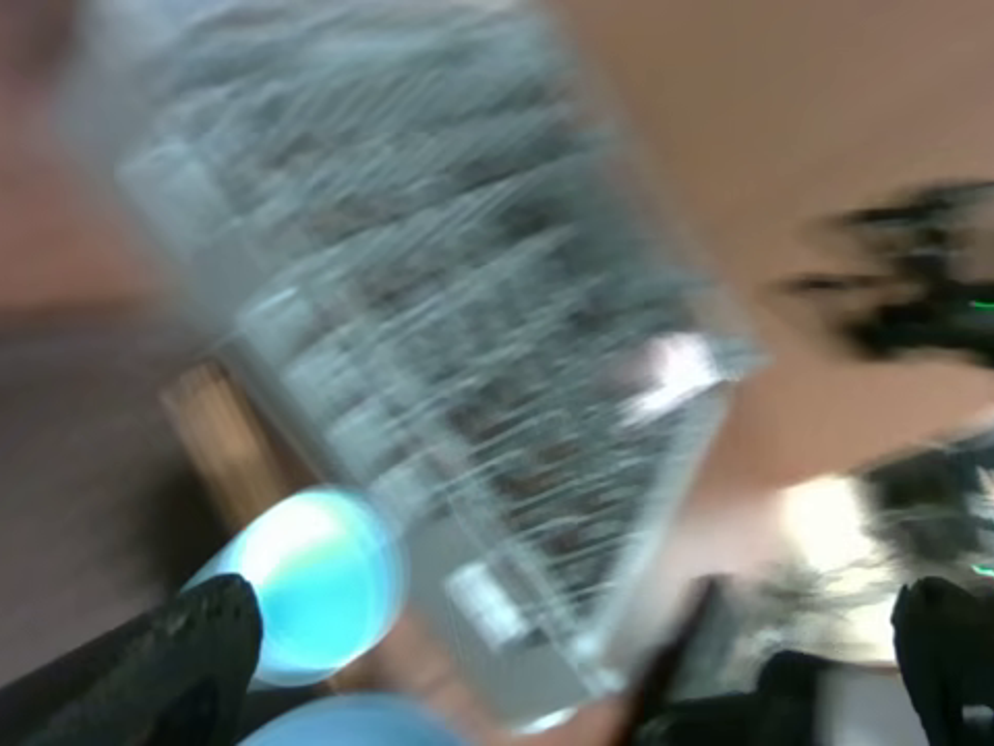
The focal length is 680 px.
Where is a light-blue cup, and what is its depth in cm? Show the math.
Position in the image: (317, 558)
Endpoints: (264, 515), (354, 658)
Size in pixels = √((354 - 264)² + (658 - 515)²) = 169 px
Real size ≈ 7.7 cm
Distance from the camera = focal length · real size / size in pixels = 680 · 7.7 / 169 = 31.0 cm
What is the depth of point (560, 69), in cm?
74.4
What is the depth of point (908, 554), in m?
3.116
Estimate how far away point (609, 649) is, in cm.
54.8
